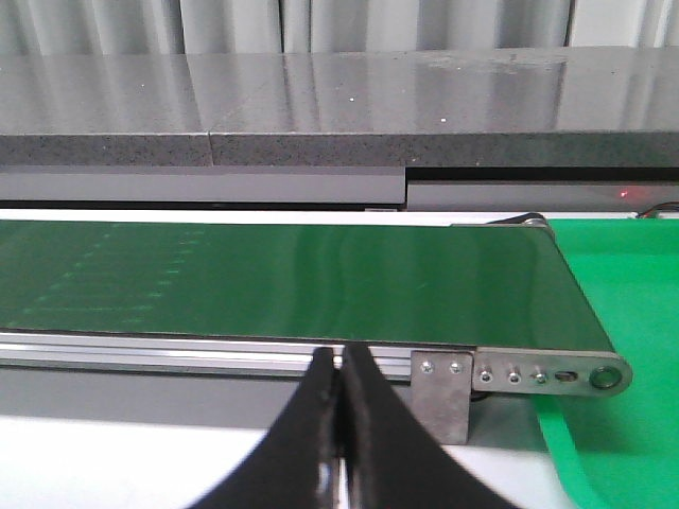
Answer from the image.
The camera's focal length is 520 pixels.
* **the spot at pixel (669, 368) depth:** 14 inches
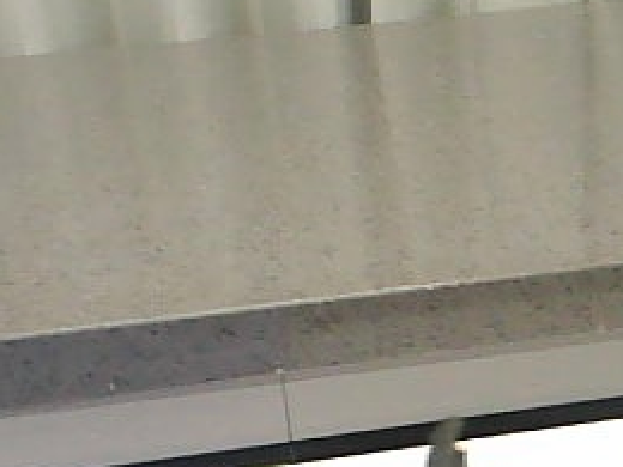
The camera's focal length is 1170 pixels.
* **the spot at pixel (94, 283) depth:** 25 inches
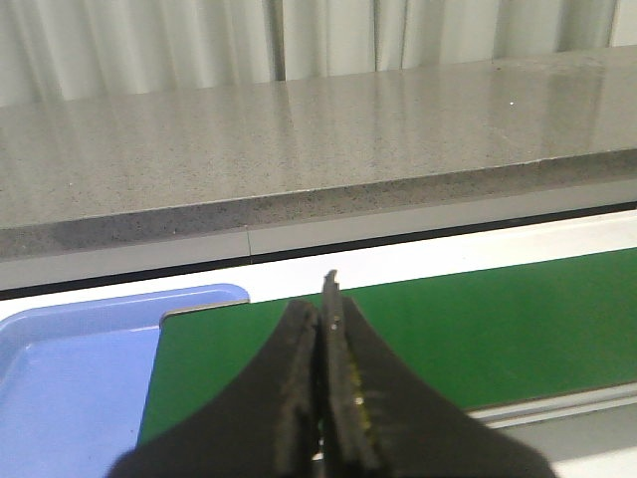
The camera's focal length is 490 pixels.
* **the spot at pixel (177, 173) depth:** 26 inches
